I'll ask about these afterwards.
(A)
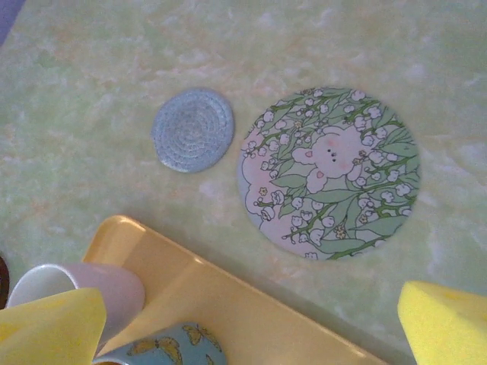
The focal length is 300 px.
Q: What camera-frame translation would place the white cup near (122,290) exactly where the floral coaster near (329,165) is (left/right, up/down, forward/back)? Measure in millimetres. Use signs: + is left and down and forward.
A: -204, -123, 15
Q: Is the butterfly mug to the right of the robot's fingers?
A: no
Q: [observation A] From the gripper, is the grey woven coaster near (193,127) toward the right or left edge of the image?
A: left
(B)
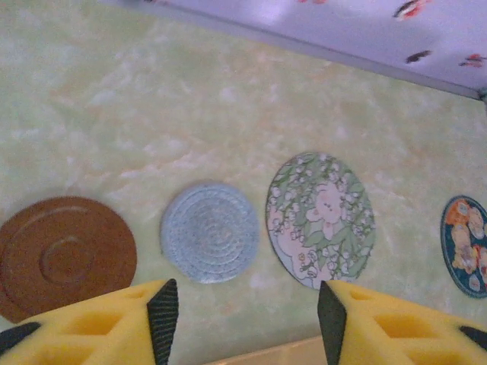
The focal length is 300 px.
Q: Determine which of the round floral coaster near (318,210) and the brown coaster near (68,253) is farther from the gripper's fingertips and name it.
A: round floral coaster
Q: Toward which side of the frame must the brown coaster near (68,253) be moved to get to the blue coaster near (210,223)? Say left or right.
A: right
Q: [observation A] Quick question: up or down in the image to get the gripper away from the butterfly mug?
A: up
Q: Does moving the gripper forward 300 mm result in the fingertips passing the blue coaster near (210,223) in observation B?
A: yes
